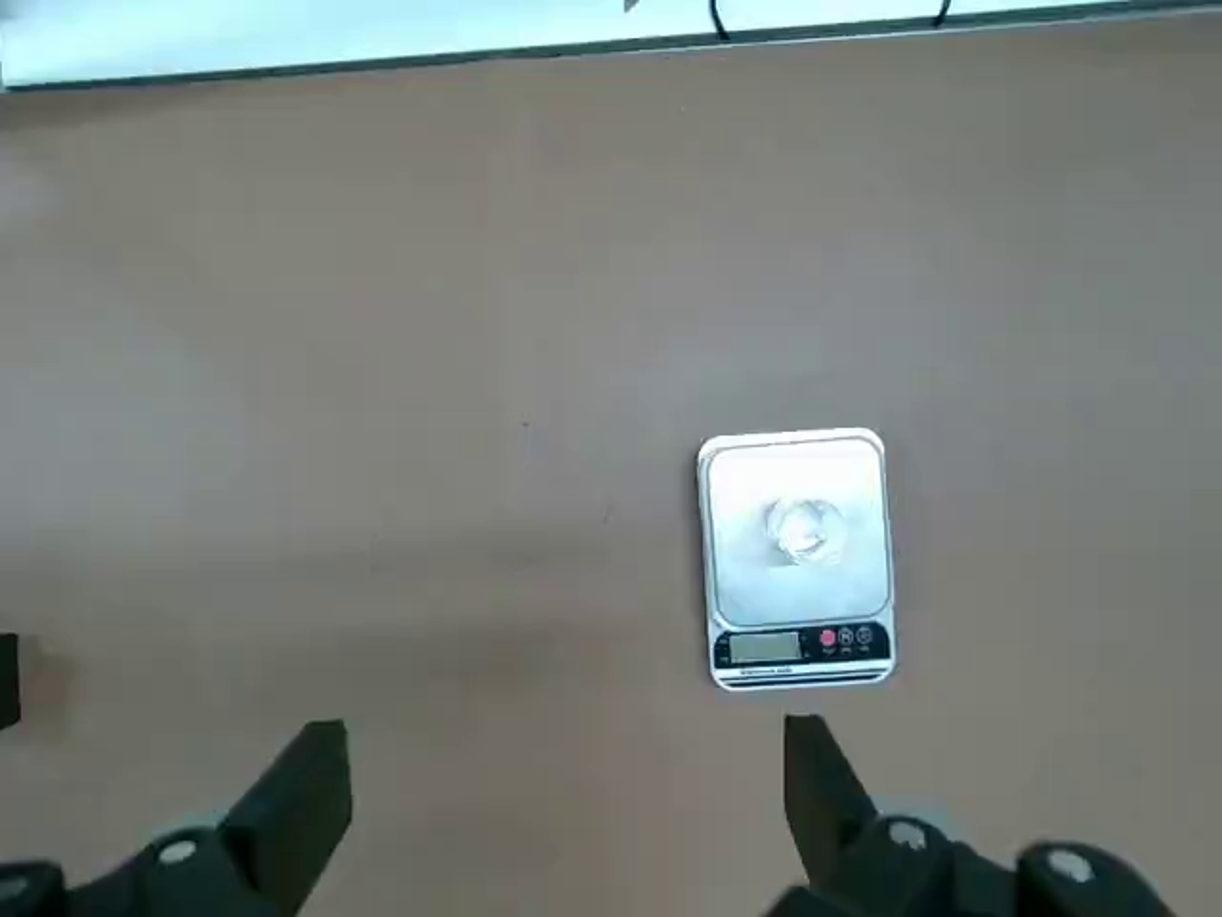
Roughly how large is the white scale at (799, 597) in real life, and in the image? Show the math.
Actual size ≈ 20.1 cm
Opposite edges: (789, 434), (805, 685)
Size in pixels = √((805 − 789)² + (685 − 434)²) = 252 px
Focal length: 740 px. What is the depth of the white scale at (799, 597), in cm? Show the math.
Depth = focal length × actual size / size in pixels = 740 × 20.1 / 252 = 59.0 cm
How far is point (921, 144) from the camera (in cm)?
59.7
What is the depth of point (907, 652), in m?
0.601
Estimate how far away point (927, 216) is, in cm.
59.7
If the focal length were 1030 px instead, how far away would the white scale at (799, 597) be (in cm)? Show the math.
Depth = focal length × actual size / size in pixels = 1030 × 20.1 / 252 = 82.2 cm
